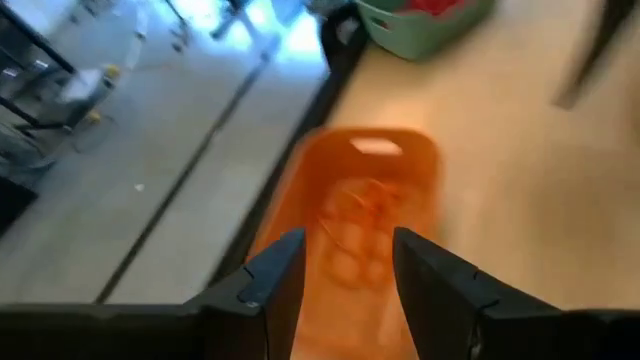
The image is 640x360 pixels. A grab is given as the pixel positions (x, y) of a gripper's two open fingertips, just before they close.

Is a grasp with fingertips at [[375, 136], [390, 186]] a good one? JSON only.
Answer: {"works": true}

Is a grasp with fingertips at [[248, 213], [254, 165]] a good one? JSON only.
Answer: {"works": false, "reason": "misses"}

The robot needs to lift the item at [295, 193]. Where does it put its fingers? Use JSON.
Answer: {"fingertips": [[278, 186], [339, 193]]}

